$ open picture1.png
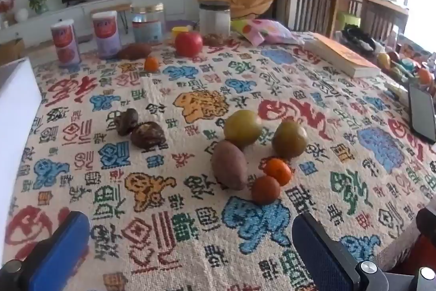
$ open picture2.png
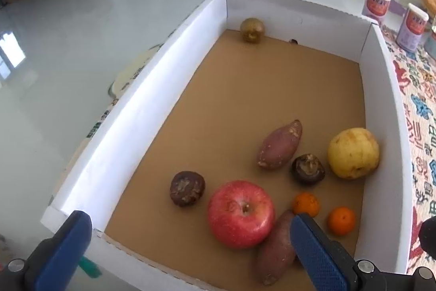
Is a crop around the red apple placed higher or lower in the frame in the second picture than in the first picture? lower
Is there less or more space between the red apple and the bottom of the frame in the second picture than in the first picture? less
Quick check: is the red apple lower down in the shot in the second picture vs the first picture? yes
